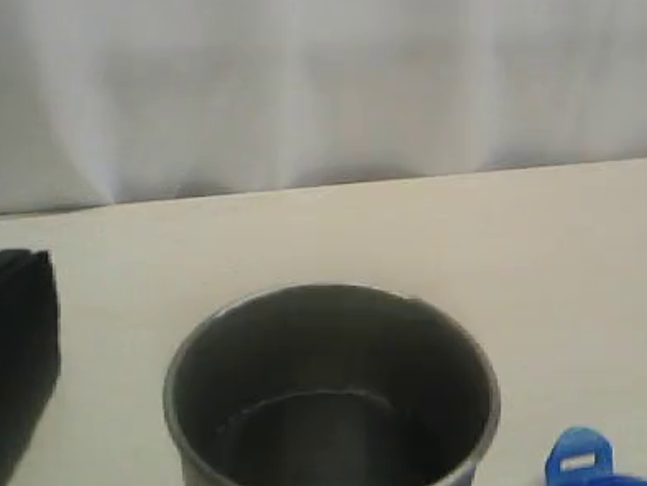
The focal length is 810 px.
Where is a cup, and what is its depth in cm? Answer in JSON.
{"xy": [332, 409], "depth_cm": 26.2}
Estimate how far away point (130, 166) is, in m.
0.571
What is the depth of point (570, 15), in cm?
62.5
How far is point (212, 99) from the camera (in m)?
0.566
